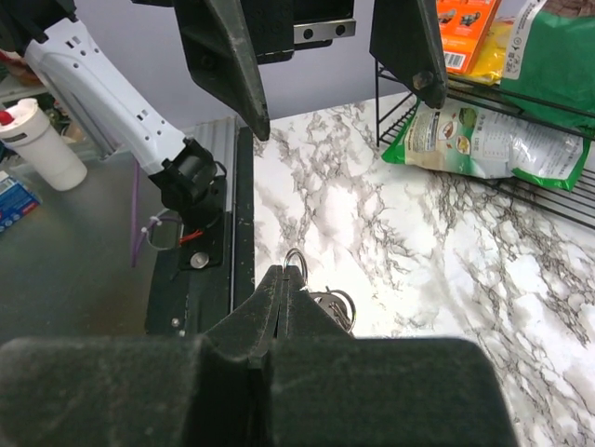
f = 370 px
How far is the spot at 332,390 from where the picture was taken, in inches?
~1.2in
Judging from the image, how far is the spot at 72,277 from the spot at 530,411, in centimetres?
~66.7cm
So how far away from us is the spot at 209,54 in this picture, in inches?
~7.2in
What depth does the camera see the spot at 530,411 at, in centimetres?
~37.2cm
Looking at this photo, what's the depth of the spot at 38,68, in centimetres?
~42.5cm
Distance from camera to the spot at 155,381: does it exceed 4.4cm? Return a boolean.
false
